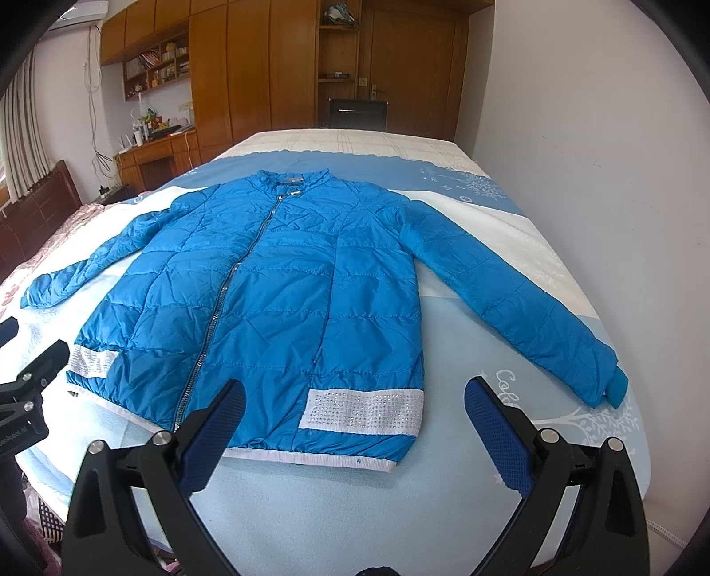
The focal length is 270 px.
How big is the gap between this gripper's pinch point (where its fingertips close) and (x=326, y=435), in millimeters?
98

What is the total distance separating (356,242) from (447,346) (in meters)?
0.188

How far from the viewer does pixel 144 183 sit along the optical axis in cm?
205.4

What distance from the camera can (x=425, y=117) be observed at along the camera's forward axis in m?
2.303

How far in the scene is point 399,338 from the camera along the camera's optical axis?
0.257 metres

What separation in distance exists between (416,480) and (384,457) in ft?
0.115

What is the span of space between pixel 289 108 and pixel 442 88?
1.563 meters

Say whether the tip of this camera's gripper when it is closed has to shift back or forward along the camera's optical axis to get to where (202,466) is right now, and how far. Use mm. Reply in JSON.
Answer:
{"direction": "back", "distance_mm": 67}

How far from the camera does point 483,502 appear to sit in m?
0.156

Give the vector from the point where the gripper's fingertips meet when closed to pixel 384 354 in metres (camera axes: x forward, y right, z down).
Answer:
(0.115, 0.025, 0.015)

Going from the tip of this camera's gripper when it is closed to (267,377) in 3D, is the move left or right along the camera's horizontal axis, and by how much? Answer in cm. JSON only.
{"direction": "left", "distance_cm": 7.8}

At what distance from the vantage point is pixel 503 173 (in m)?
1.503

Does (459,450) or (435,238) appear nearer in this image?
(459,450)

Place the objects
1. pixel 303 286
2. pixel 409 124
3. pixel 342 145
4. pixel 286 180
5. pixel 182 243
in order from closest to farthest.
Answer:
pixel 303 286
pixel 182 243
pixel 286 180
pixel 342 145
pixel 409 124

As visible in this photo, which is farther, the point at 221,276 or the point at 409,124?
the point at 409,124

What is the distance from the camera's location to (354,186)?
0.523m

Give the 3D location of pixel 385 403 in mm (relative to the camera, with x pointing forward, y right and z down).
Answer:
(213, 25, 87)

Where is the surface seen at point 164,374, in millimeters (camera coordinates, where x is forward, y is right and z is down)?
(209, -184, 73)

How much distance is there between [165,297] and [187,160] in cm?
251.5

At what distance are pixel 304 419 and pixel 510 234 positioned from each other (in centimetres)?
49.6

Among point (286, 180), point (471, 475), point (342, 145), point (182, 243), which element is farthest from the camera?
point (342, 145)

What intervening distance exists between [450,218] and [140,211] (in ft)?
2.394

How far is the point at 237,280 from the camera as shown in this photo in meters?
0.301

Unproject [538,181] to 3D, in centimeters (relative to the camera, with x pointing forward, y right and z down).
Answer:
(111.8, 97.8, -62.9)

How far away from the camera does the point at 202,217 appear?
16.99 inches

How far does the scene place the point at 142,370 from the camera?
0.674 ft

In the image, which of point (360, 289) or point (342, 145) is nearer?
point (360, 289)
